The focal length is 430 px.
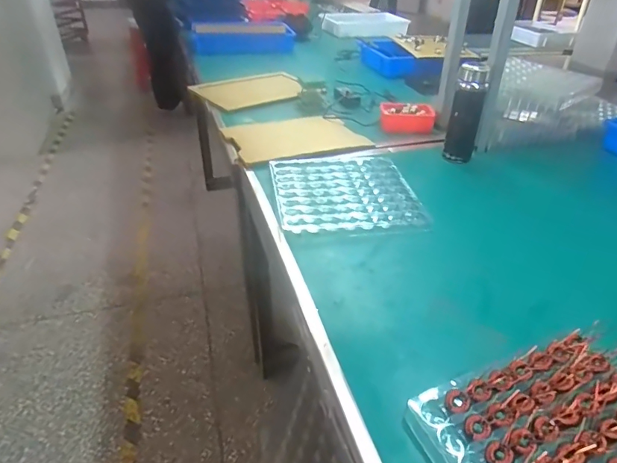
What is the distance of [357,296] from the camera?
64.6 cm

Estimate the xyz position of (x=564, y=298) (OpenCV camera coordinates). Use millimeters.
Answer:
(412, 108, 667)

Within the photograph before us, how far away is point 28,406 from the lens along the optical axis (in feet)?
4.25

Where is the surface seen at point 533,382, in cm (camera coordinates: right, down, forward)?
(26.9, 18.1, 49.8)

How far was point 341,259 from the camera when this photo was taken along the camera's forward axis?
2.384 ft

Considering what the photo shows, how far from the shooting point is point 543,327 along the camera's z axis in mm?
606

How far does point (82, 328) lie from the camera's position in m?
1.56

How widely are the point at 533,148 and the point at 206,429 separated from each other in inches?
46.60

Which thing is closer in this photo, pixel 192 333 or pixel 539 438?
pixel 539 438

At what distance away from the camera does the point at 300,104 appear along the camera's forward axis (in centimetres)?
138.1

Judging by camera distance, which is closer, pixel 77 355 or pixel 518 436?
pixel 518 436

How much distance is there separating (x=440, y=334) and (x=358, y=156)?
589mm

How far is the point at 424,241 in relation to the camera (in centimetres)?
76.6

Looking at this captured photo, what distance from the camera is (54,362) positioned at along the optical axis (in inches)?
56.53

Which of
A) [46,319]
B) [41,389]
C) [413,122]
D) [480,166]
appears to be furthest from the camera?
[46,319]

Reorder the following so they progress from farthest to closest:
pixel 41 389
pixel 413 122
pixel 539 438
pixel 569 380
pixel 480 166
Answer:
pixel 41 389, pixel 413 122, pixel 480 166, pixel 569 380, pixel 539 438

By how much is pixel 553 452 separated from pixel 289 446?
534 millimetres

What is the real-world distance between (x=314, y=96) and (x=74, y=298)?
1.15m

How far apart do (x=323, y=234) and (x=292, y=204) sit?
0.11m

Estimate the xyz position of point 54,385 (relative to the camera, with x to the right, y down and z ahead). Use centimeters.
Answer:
(-74.9, 45.8, 135.9)

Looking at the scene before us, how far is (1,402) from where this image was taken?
4.289ft

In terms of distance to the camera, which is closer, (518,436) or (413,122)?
(518,436)

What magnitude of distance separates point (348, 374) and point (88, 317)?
1.37m
